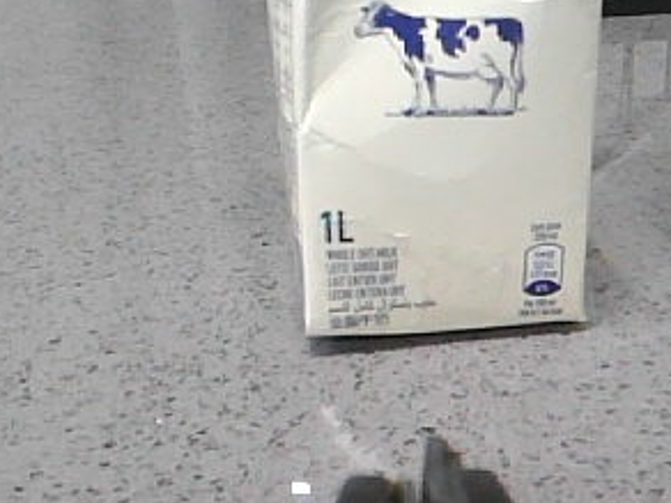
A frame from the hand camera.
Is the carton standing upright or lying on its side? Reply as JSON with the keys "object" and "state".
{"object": "carton", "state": "upright"}
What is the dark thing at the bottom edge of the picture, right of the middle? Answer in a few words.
Part of the gripper
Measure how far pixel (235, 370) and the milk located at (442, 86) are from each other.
roughly 8.8 centimeters
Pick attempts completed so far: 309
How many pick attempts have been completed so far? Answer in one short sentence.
So far, 309 pick attempts have been completed.
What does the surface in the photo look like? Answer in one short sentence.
It is a grey surface covered in small dark speckles.
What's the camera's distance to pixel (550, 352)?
roughly 28.2 centimeters
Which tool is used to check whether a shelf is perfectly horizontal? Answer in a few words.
A spirit level
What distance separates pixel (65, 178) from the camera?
roughly 41.3 centimeters
